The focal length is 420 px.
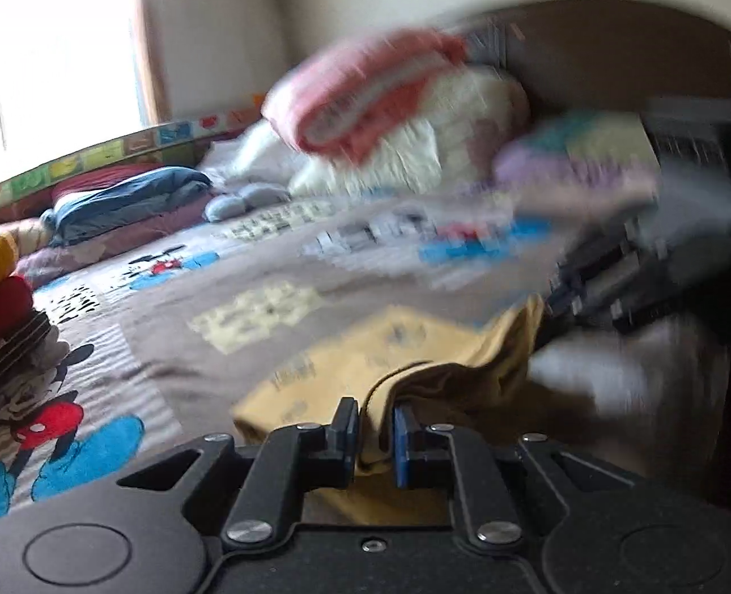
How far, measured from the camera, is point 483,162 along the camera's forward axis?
2.941 feet

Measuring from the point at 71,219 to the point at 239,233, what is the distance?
24.90 inches

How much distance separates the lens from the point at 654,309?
15.9 centimetres

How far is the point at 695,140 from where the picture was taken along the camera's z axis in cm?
16.2

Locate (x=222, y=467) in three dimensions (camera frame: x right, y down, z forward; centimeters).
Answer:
(-3.0, 3.5, 8.0)

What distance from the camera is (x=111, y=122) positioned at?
149.3cm

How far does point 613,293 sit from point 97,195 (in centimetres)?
139.7

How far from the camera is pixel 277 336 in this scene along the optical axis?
390mm

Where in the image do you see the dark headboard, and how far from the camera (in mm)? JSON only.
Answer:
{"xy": [629, 47], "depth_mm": 788}

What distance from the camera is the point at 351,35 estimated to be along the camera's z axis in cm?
159.5

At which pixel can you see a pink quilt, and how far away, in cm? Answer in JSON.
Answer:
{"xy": [391, 104], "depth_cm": 103.3}

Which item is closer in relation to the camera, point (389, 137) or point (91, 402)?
point (91, 402)

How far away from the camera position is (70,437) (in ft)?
0.906

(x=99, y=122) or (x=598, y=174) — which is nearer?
(x=598, y=174)

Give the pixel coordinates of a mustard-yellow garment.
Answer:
(374,359)

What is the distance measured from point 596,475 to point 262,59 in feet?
7.170

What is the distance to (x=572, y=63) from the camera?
0.926 metres

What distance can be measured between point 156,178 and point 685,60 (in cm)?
157.3

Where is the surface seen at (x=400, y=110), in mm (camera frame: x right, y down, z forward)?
(88, -483, 1025)

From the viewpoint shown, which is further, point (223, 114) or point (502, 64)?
point (223, 114)
